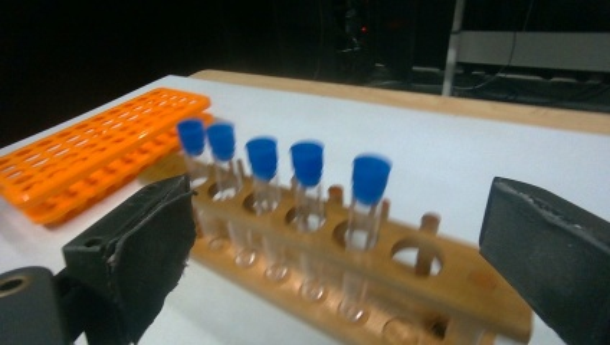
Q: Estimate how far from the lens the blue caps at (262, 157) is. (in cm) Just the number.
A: 15.4
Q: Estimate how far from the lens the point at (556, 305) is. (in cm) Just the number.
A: 6.7
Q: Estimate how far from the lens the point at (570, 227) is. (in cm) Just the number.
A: 6.3
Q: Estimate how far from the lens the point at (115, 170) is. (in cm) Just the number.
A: 35.5
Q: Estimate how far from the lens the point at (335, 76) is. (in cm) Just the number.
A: 174.5
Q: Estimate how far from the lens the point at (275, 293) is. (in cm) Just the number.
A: 21.5
